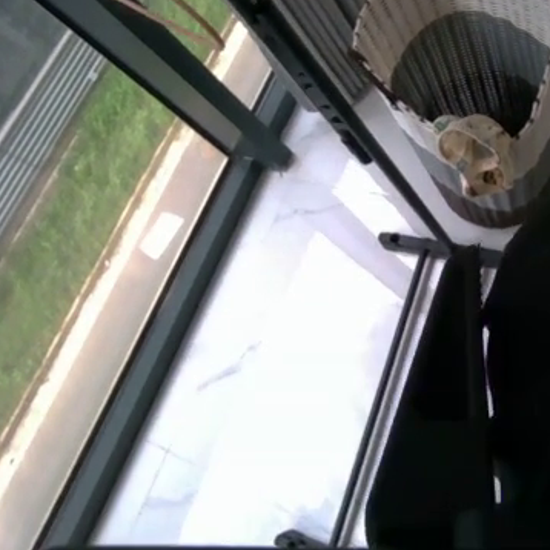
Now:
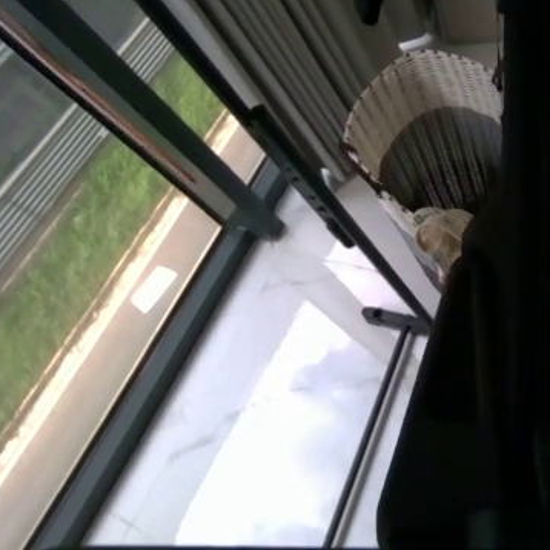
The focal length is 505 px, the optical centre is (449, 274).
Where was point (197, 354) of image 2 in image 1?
[214, 289]
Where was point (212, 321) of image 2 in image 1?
[226, 257]
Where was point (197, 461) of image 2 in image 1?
[224, 392]
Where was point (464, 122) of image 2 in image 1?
[478, 28]
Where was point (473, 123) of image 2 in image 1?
[488, 29]
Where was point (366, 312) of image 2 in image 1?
[382, 237]
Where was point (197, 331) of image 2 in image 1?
[212, 267]
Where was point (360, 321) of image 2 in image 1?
[373, 250]
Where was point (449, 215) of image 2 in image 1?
[472, 120]
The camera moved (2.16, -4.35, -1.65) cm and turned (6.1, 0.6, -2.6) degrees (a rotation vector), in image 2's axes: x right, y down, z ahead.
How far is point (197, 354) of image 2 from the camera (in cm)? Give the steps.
In image 1: (214, 289)
Lens distortion: small
With the camera's turn undone = (214, 289) rotated by (-6.1, -0.6, 2.6) degrees = (204, 332)
Disparity in y = 332 - 354 = -22 px
Pixels from centre = 332 - 274 = 58 px
Depth = (focal length × move down - pixels from centre × move ahead) / disparity = (505 × (-4.35) - 58 × (-1.65)) / (-22) = (-2196.75 - (-95.7)) / (-22) = -2101.05 / (-22) = 95.5 cm
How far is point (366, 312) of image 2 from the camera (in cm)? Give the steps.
In image 1: (382, 237)
Lens distortion: small
With the camera's turn undone = (382, 237) rotated by (-6.1, -0.6, 2.6) degrees = (377, 288)
Disparity in y = 288 - 312 = -24 px
Pixels from centre = 288 - 274 = 14 px
Depth = (focal length × move down - pixels from centre × move ahead) / disparity = (505 × (-4.35) - 14 × (-1.65)) / (-24) = (-2196.75 - (-23.1)) / (-24) = -2173.65 / (-24) = 90.6 cm
